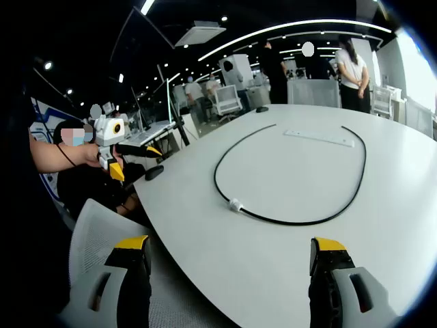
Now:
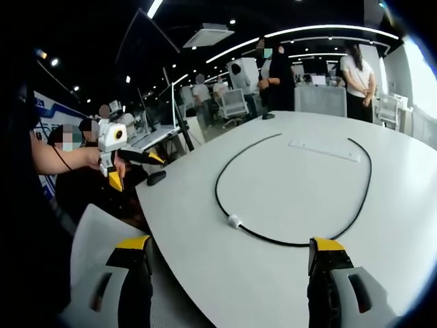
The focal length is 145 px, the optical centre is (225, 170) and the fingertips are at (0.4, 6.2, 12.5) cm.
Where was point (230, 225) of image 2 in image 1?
[231, 209]
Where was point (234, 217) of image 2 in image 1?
[235, 201]
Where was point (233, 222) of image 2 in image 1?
[234, 206]
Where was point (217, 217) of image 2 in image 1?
[217, 203]
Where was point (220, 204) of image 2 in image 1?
[219, 191]
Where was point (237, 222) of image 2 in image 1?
[238, 206]
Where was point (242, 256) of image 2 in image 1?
[244, 238]
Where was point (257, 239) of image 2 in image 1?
[259, 221]
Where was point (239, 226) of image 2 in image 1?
[240, 209]
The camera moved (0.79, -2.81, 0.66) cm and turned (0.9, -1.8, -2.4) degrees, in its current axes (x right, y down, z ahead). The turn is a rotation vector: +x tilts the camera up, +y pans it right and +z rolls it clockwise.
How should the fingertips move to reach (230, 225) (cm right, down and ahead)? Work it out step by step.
Match in image 1: (231, 209)
Lens distortion: too large to triangulate
Depth by eye: about 30.5 cm
Right of the camera: about 1.2 cm
Down from the camera: about 12.3 cm
From the fingertips = (right, down, depth) - fingertips = (1.2, 12.3, 30.5) - (0.4, 6.2, 12.5) = (0.8, 6.1, 18.0) cm
Between the fingers? no
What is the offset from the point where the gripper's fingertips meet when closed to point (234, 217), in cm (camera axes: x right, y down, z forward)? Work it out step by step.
Match in image 1: (235, 201)
Lens distortion: too large to triangulate
Depth by eye: about 30.1 cm
Right of the camera: about 2.0 cm
Down from the camera: about 10.3 cm
From the fingertips = (right, down, depth) - fingertips = (2.0, 10.3, 30.1) - (0.4, 6.2, 12.5) = (1.6, 4.1, 17.6) cm
Between the fingers? no
